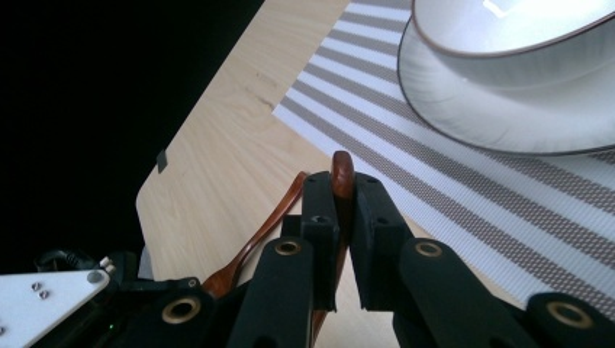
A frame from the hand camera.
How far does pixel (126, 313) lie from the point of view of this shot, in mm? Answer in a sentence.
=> The distance from the camera to pixel (126, 313) is 213 millimetres.
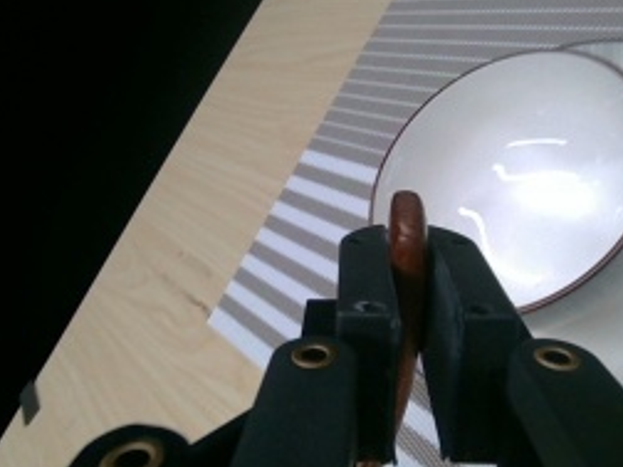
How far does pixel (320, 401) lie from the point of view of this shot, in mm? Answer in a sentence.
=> The distance from the camera to pixel (320, 401) is 61 millimetres.
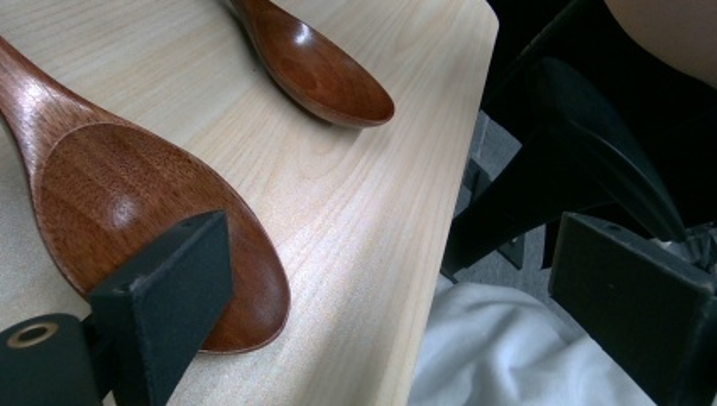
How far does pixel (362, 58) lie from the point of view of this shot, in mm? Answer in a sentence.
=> The distance from the camera to pixel (362, 58) is 190 millimetres.
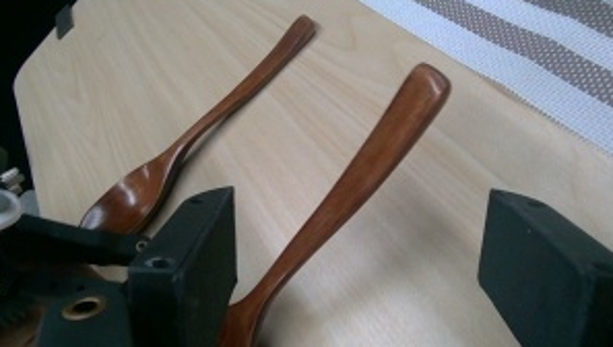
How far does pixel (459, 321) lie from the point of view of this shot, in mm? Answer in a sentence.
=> The distance from the camera to pixel (459, 321) is 155 millimetres.
